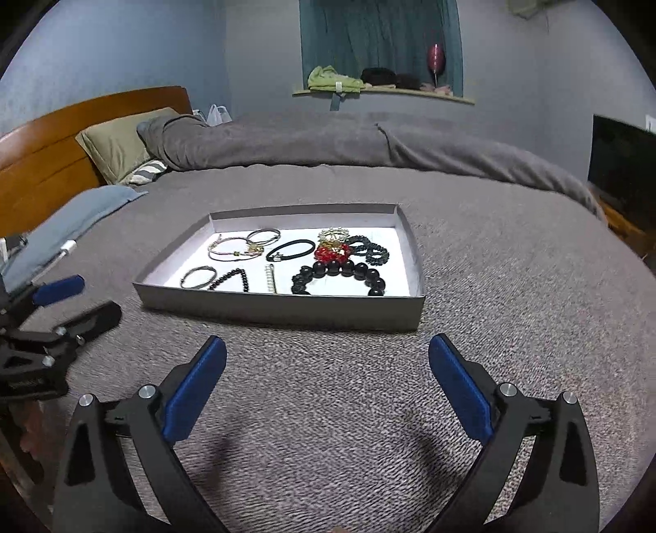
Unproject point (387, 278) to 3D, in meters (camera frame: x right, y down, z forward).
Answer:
(0.063, 0.010, 0.249)

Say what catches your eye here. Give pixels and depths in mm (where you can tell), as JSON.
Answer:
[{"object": "black hair tie", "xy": [290, 249]}, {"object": "shallow grey tray", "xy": [287, 314], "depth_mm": 199}, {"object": "big black bead bracelet", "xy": [339, 276]}]

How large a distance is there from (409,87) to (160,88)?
2074mm

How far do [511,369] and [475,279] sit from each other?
0.115 meters

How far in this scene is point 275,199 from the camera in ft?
1.604

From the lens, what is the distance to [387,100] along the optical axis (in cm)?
178.5

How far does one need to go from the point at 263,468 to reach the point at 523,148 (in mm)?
2718

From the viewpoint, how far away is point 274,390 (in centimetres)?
15.4

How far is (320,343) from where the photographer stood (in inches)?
7.40

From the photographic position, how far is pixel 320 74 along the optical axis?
5.892ft

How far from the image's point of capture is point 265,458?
0.111 meters

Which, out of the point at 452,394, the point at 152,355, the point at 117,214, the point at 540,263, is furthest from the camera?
the point at 117,214

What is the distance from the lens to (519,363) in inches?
5.52

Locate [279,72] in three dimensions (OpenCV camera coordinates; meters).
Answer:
(-0.410, -1.795, 1.773)

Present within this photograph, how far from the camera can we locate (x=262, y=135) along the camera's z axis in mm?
797

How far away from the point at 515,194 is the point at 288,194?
0.544 m

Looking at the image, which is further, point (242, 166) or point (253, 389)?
point (242, 166)

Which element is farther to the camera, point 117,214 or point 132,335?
point 117,214
